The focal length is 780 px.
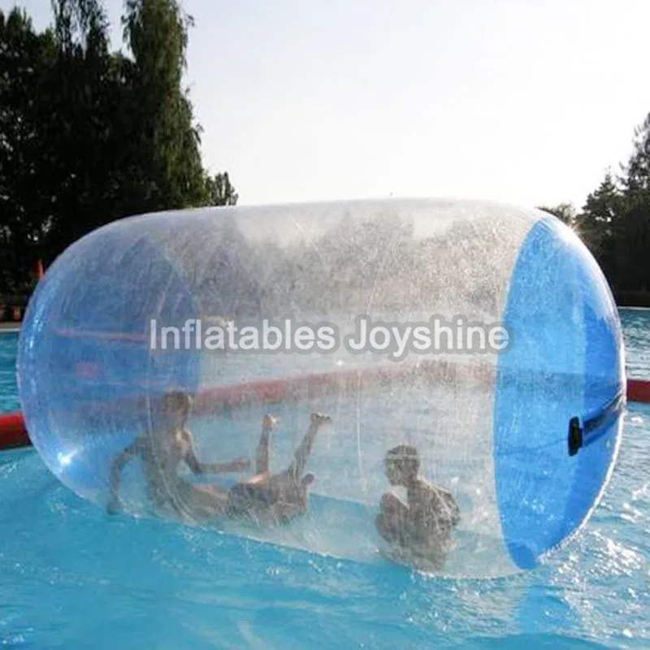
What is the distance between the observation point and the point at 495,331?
3092 mm

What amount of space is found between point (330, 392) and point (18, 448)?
4.02m

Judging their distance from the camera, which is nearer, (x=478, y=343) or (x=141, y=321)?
(x=478, y=343)

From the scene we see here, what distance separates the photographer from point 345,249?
3391 millimetres

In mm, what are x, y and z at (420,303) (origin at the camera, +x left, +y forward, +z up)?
(-387, 3162, 87)

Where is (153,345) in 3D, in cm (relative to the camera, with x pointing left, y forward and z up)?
(83, 379, -10)

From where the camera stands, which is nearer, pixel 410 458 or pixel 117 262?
pixel 410 458

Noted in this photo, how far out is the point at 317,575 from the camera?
365 cm

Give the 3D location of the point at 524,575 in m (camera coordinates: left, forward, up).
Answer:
(-0.94, 3.69, -1.18)

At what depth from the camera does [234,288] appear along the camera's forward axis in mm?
3611

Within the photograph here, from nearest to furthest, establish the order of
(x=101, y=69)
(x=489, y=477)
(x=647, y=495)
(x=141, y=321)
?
(x=489, y=477), (x=141, y=321), (x=647, y=495), (x=101, y=69)

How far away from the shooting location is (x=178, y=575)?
3734 mm

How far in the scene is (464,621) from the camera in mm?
3289

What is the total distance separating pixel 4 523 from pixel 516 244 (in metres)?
3.28

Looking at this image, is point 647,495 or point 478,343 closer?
point 478,343

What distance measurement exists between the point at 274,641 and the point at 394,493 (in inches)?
31.1

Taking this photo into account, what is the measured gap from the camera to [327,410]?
10.7ft

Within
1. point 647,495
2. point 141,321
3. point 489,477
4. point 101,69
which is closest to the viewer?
point 489,477

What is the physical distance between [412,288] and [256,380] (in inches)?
32.6

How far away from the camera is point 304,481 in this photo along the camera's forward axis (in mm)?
3336

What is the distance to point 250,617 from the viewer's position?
133 inches

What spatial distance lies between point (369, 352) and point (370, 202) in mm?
767

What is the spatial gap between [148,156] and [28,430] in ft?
51.3
